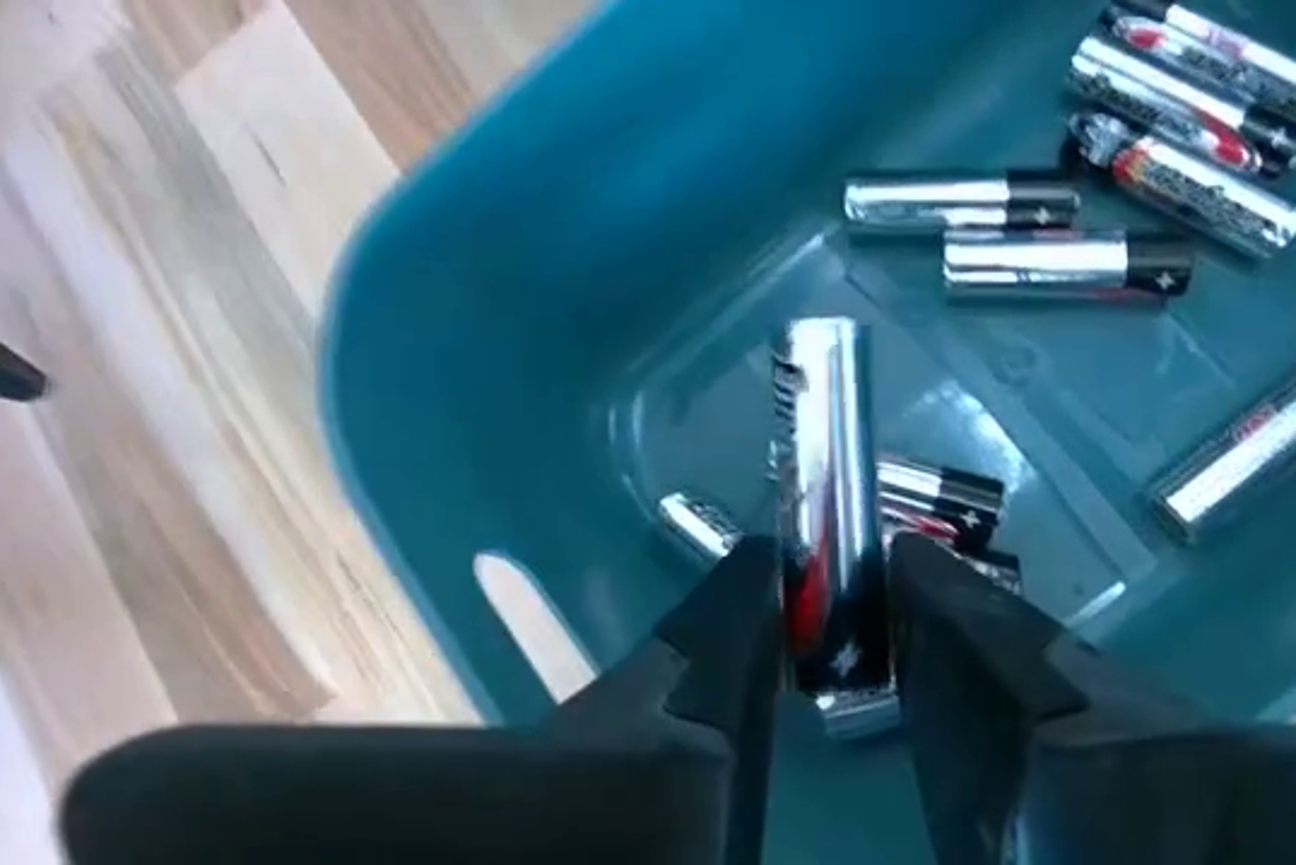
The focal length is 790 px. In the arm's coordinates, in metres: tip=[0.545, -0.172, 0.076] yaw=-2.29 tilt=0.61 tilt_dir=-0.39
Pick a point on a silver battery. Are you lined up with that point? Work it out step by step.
Silver battery: at (820, 502)
Going straight down, the gripper lands at: (827, 574)
Offset right in the image ≈ 0.001 m
Offset up in the image ≈ 0.009 m
Image right, in the arm's axes = (cos(yaw), sin(yaw)) = (cos(-2.29), sin(-2.29)) = (-0.659, -0.752)
Image up, in the arm's axes = (-sin(yaw), cos(yaw)) = (0.752, -0.659)
Move = offset right × image right + offset up × image up = 0.001 × (-0.659, -0.752) + 0.009 × (0.752, -0.659) = (0.006, -0.007) m
Target = tip + move = (0.545, -0.172) + (0.006, -0.007) = (0.551, -0.179) m
Distance to move = √(0.006² + (-0.007)²) = 0.009 m
Lined up (within 0.02 m)? 0.009 < 0.02, so yes
